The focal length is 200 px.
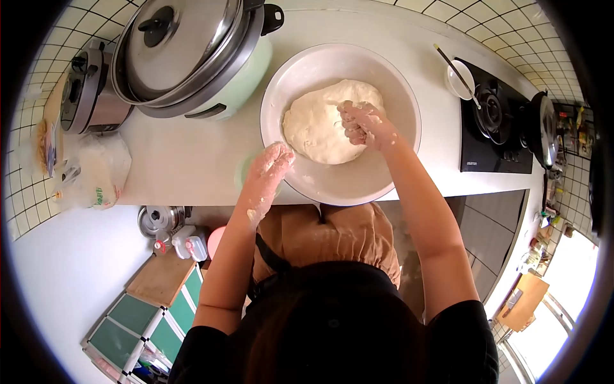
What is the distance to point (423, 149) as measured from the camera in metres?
0.466

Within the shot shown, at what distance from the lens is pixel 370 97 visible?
0.401 metres

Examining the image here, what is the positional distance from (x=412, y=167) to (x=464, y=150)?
43.1 centimetres

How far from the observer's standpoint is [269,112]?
37.0 centimetres

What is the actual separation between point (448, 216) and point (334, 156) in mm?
292

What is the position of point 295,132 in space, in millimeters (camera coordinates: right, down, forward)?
(-19, -128, 424)

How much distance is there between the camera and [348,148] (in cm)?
45.6

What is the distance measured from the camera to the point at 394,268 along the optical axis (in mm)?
370

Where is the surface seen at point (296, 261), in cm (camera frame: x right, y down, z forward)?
(-1.4, 13.7, 35.9)

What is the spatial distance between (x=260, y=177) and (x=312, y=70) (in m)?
0.307

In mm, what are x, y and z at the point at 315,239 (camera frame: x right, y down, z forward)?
(22, 99, 384)

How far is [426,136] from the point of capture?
1.501 feet

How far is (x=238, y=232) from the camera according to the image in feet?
0.877

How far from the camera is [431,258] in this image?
0.255m

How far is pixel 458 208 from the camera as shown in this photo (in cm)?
117.3
